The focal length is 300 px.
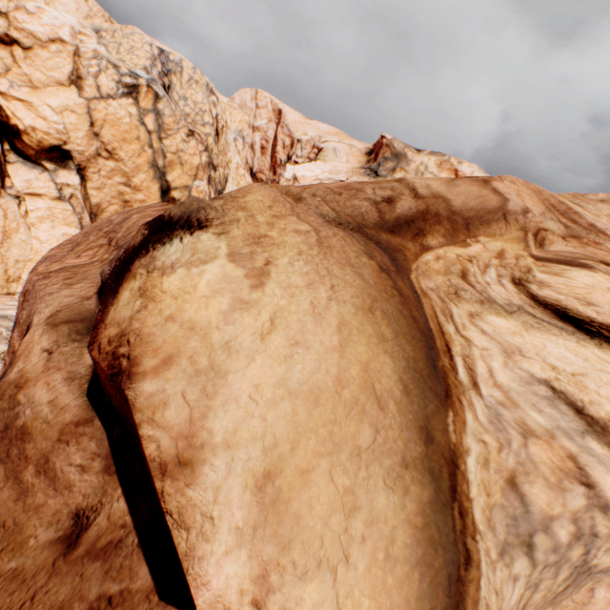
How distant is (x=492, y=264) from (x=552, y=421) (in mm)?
3009

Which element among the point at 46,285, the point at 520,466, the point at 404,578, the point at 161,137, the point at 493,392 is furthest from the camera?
the point at 161,137

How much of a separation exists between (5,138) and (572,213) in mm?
31503

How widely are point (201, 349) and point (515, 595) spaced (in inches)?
102

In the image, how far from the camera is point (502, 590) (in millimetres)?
1871

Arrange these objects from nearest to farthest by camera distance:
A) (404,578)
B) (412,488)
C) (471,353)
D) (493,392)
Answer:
(404,578), (412,488), (493,392), (471,353)

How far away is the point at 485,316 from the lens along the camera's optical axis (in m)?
3.98

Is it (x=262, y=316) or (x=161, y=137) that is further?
(x=161, y=137)

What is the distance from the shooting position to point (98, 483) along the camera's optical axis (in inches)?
148

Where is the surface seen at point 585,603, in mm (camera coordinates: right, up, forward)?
(2635, -2805, 2863)

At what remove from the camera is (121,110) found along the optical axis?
2369 cm

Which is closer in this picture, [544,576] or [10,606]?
[544,576]

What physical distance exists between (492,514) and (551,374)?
5.71 feet

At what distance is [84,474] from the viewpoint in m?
3.80

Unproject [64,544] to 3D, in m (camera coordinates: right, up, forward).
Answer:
(-2.72, -2.71, 3.45)

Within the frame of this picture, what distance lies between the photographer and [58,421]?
161 inches

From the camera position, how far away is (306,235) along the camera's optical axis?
11.3 feet

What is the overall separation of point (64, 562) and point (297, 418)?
11.5ft

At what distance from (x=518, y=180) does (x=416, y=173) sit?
1139 inches

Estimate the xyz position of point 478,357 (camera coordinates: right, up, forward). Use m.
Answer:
(1.82, -0.55, 3.18)

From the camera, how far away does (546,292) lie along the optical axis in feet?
15.3

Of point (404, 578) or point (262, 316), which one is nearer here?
point (404, 578)

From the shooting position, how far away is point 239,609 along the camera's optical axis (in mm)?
1483
